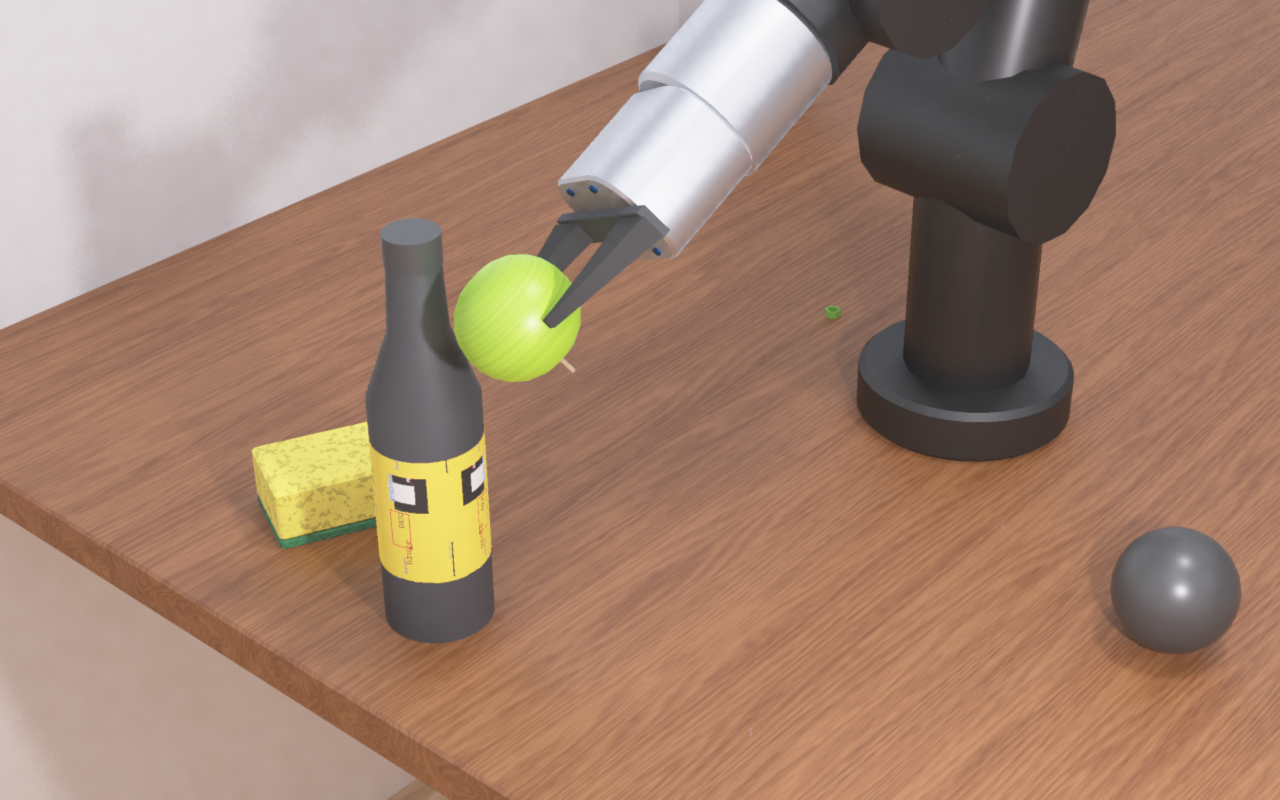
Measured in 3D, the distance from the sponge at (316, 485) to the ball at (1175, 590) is 18.7 inches.
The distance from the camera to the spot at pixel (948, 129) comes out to 44.1 inches.
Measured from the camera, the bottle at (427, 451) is 39.2 inches away.
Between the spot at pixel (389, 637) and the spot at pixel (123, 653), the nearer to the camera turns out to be the spot at pixel (389, 637).
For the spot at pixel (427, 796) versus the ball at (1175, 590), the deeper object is the spot at pixel (427, 796).
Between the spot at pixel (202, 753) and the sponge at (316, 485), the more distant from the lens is the spot at pixel (202, 753).
